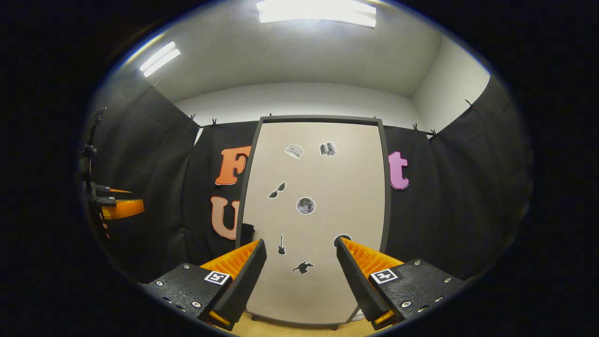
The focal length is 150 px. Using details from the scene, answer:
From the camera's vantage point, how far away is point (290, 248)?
0.34 metres

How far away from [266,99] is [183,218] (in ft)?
6.38

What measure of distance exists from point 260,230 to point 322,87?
232.6 centimetres

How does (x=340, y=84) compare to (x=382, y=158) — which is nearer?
(x=382, y=158)

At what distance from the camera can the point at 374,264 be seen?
0.08 metres

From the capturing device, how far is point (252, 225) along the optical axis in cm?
36.1

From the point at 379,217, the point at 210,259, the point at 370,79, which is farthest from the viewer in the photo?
the point at 370,79

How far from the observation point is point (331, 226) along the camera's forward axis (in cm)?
34.2

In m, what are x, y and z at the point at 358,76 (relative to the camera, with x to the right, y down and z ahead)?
(0.862, -1.612, 1.682)

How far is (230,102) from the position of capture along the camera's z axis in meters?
1.89

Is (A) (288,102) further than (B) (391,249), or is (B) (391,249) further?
(A) (288,102)

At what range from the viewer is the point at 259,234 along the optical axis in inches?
13.99

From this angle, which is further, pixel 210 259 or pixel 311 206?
pixel 210 259

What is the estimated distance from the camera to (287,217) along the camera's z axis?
1.192 feet

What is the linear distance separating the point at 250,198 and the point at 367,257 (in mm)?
351

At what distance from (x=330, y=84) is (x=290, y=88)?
0.63m

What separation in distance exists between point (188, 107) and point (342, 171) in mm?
2944

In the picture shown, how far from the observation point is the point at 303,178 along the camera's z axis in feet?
1.29

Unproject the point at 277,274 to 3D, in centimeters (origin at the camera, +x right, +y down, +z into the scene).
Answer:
(-6.2, 31.4, 31.6)

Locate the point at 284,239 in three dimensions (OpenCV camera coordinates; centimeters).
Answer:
(-4.1, 19.5, 34.5)

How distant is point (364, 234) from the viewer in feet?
1.05

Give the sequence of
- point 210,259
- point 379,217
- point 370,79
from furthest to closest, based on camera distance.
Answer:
point 370,79
point 210,259
point 379,217

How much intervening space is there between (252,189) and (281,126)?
24.1cm
